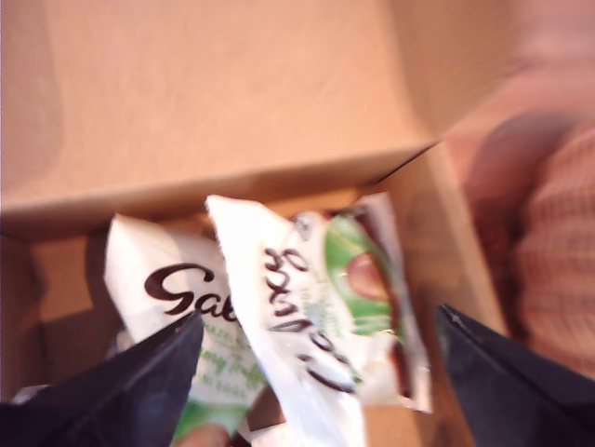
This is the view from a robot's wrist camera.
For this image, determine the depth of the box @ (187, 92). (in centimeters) The camera is 18.2 centimeters from the box @ (187, 92).
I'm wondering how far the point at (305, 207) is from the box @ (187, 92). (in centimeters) Around 10.2 centimeters, point to point.
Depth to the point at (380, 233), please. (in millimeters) I'd estimate 223 millimeters.
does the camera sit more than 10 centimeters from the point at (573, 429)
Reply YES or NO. NO
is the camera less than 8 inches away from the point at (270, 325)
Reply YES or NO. YES
